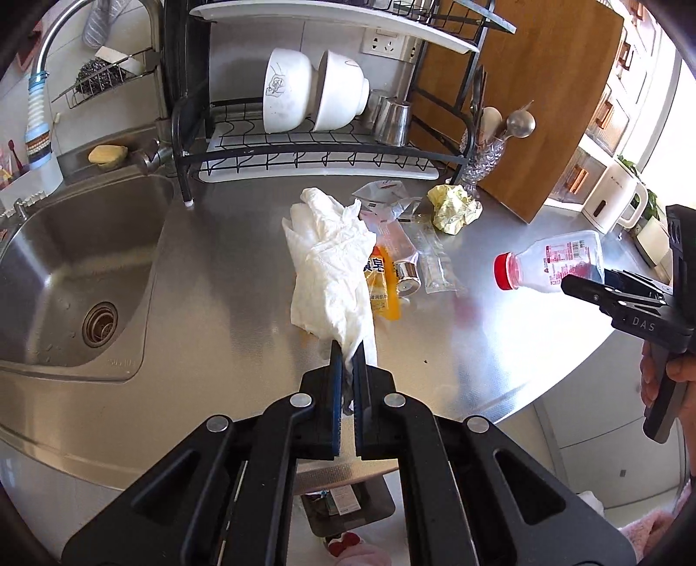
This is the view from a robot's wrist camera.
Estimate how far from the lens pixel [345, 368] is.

11 cm

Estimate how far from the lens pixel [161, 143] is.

31 cm

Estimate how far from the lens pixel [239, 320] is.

22 cm

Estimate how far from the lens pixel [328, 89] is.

31 cm

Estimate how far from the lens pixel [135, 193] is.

38 cm

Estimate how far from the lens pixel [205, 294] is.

23 cm

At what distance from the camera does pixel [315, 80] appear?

31 cm

